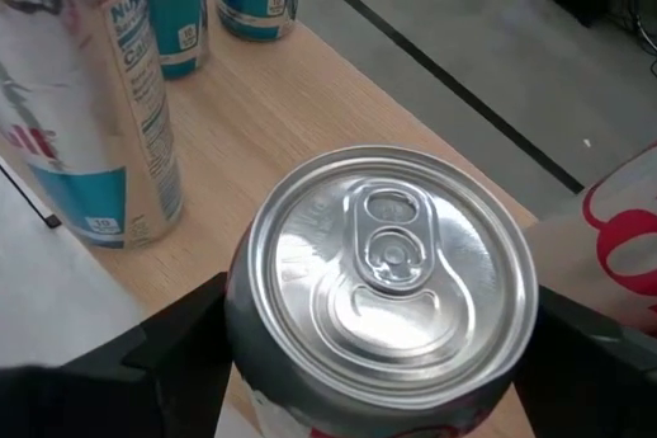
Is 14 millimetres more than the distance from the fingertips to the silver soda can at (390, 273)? Nope
